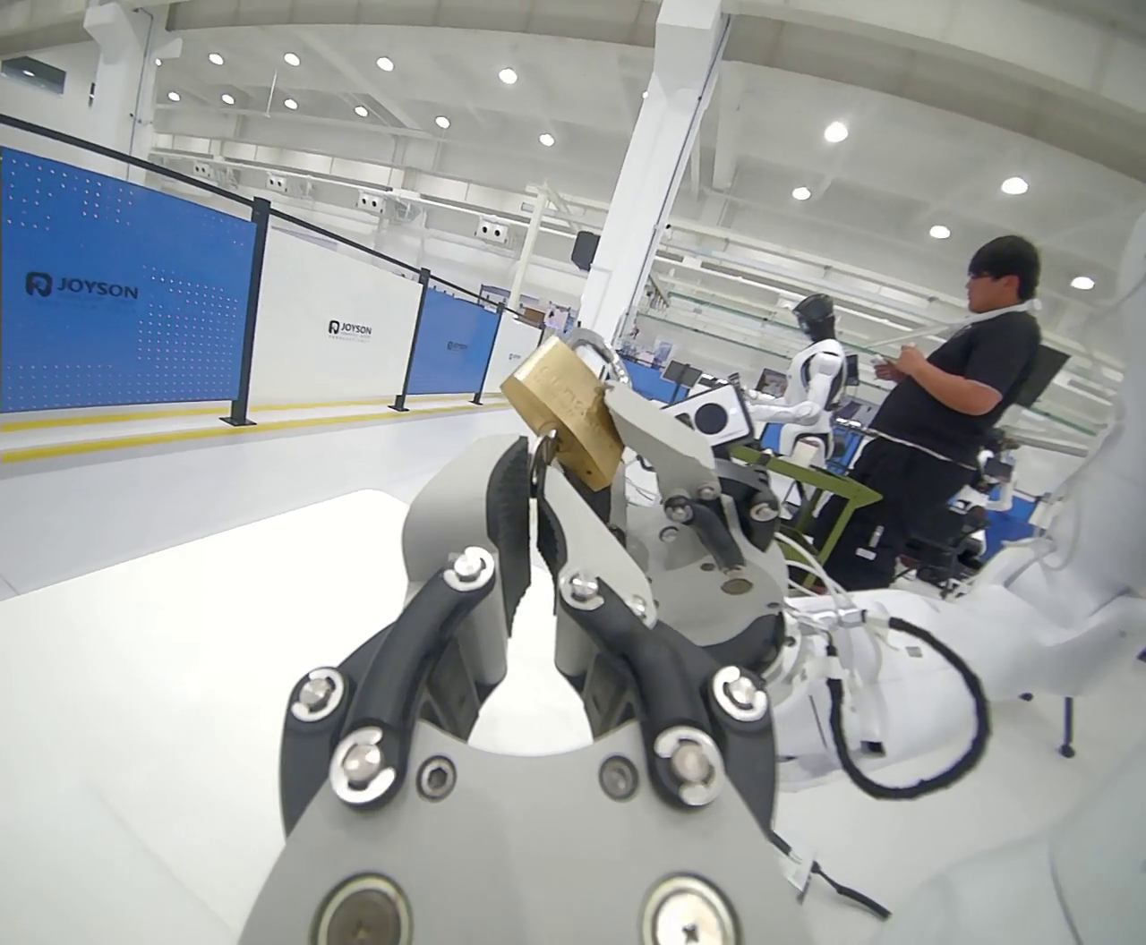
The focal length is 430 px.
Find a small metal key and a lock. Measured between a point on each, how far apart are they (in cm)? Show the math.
Small metal key: pixel (543, 451), depth ≈ 16.1 cm
Lock: pixel (565, 412), depth ≈ 15.8 cm
Difference across the image ≈ 1.6 cm
Depth difference = 16.1 - 15.8 = 0.3 cm
Straight-line distance = √(difference across the image² + depth difference²) = √(1.6² + 0.3²) = 1.6 cm
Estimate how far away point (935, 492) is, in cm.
160.5
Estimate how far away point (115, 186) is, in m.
1.418
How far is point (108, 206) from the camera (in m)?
1.428
